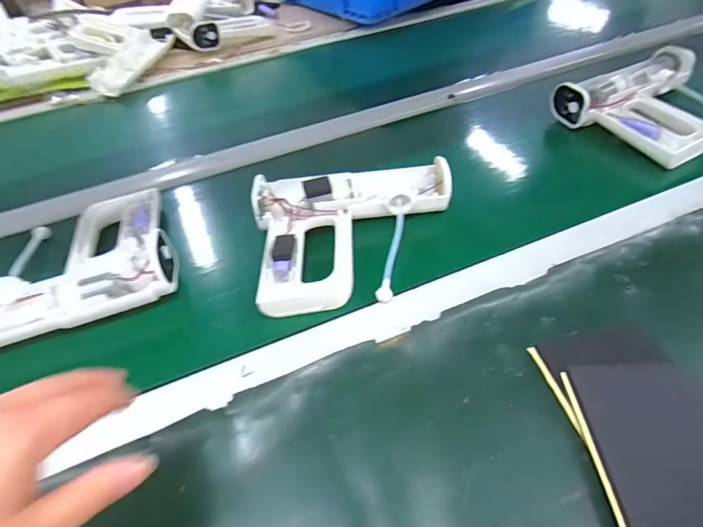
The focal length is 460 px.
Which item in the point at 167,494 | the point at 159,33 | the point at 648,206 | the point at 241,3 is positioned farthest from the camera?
the point at 241,3

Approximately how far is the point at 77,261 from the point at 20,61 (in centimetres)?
62.5

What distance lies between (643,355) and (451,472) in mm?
180

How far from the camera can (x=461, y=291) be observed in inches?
18.33

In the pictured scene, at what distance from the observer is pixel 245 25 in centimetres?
94.1

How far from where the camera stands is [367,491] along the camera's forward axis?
30.8 centimetres

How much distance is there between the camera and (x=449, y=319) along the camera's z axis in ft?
1.314

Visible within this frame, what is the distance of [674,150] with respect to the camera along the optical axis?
0.522m

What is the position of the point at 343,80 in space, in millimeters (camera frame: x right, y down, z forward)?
(-17, -400, 1004)

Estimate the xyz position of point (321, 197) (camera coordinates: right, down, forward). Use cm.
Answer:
(-3.3, -7.2, 50.4)

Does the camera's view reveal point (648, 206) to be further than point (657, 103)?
No

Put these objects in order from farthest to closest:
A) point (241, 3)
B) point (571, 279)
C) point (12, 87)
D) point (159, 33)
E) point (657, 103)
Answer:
point (241, 3) → point (159, 33) → point (12, 87) → point (657, 103) → point (571, 279)

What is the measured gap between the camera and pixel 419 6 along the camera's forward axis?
3.190ft

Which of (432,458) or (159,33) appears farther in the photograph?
(159,33)

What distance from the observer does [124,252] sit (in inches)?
18.93

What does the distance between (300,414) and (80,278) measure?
0.870ft

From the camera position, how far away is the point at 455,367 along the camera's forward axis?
376 mm

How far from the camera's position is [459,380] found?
14.56 inches

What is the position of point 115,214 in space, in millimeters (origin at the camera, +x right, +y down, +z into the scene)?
(-272, -56, 521)

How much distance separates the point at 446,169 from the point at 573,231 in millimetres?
146

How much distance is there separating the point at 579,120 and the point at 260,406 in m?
0.536

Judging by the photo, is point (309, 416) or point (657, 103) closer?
point (309, 416)

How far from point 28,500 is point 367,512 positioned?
195 millimetres
